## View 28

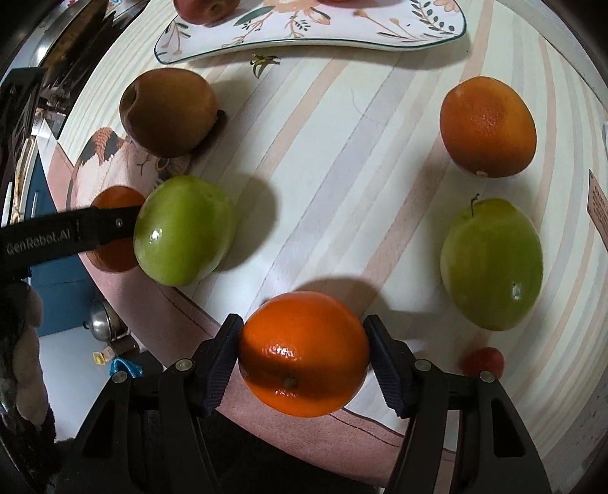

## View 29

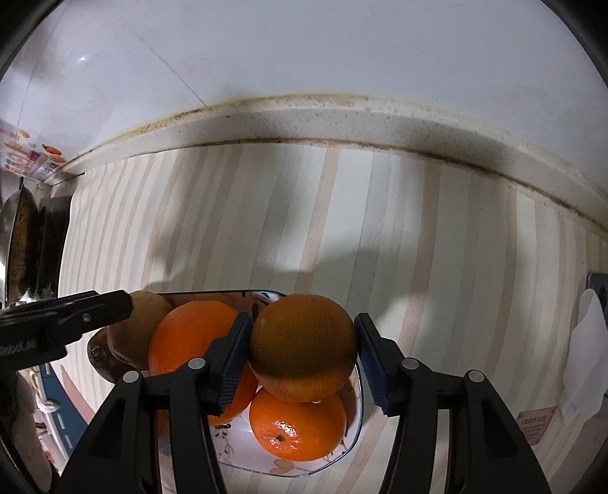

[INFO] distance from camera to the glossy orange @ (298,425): 102 mm
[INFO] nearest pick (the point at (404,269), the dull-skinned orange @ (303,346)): The dull-skinned orange @ (303,346)
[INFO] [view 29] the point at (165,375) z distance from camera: 69 mm
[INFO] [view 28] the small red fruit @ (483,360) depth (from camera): 92 mm
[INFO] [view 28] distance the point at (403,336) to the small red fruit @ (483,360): 52 mm
